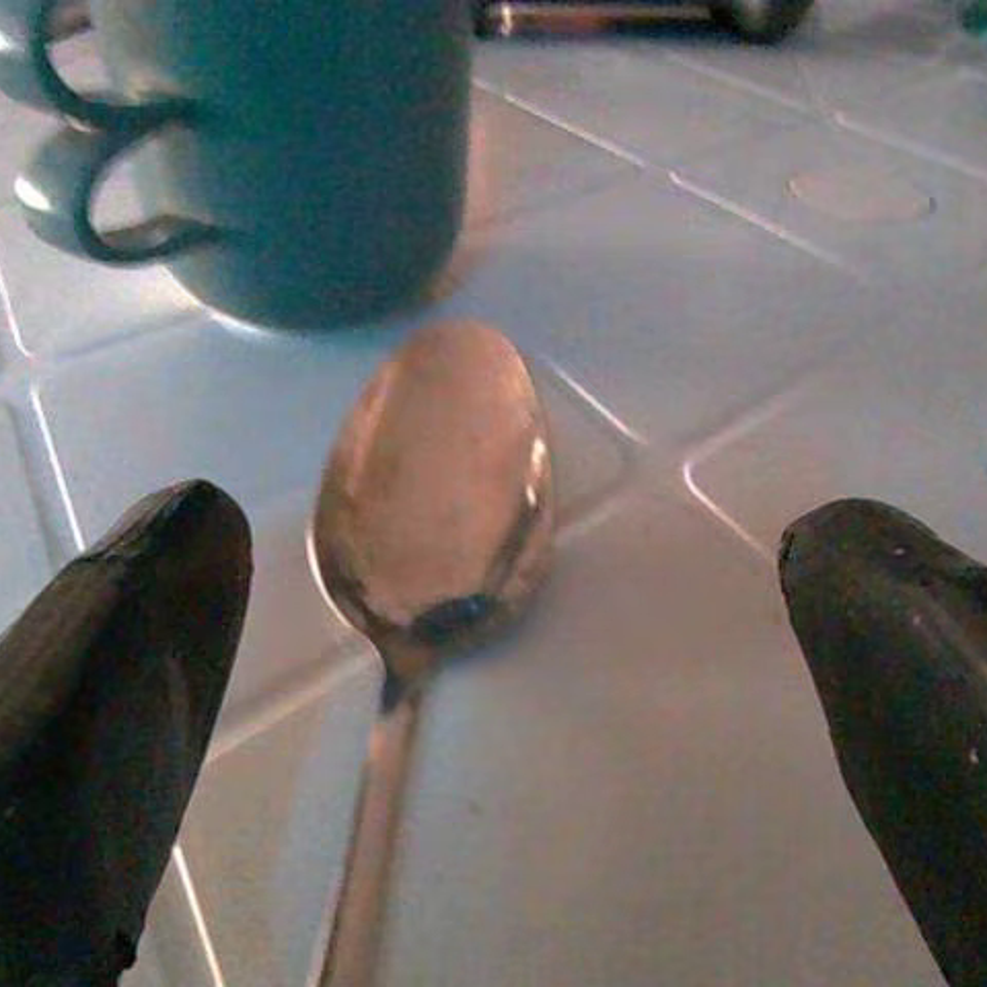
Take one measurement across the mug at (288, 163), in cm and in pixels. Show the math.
True span ~ 8.4 cm
Opposite edges: (27, 163), (465, 163)
Apparent span = 465 - 27 = 438 px
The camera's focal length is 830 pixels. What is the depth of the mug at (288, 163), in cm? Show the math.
Distance = focal length * true span / apparent span = 830 * 8.4 / 438 = 15.9 cm
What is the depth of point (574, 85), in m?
0.333
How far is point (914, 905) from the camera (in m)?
0.075
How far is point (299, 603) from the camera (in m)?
0.127
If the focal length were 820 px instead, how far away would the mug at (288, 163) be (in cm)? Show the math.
Distance = focal length * true span / apparent span = 820 * 8.4 / 438 = 15.7 cm
